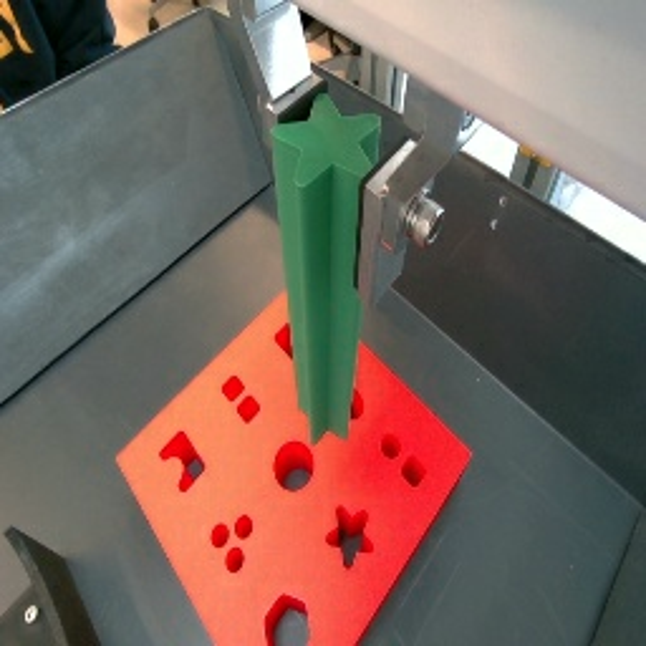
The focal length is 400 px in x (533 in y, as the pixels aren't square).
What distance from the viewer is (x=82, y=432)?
424mm

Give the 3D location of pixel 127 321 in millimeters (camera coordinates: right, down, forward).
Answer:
(-236, -1, 492)

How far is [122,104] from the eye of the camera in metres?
0.493

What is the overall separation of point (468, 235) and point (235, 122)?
1.148 ft

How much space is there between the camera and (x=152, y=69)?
0.505 meters

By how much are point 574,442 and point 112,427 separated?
48.4 centimetres

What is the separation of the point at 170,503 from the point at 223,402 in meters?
0.081

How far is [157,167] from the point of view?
52.0cm

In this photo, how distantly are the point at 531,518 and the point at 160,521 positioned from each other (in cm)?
33.5

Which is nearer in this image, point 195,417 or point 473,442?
point 195,417

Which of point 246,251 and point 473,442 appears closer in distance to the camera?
point 473,442

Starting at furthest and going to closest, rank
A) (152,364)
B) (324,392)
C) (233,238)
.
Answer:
(233,238)
(152,364)
(324,392)

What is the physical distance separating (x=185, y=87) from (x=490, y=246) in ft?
1.366

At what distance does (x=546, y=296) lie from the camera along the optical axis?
362 mm

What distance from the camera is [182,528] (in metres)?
0.326

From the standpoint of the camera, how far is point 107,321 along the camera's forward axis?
1.618 ft

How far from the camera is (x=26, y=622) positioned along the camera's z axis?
1.102 feet

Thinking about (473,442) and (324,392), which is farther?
(473,442)

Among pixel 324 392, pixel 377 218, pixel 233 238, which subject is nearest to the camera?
pixel 377 218

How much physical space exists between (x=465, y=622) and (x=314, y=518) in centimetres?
14.5

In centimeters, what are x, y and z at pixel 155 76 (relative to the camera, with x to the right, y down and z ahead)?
(-20.9, -24.0, 50.7)

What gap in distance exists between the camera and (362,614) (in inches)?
11.54

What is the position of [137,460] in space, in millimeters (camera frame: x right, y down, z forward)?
(-162, 94, 356)
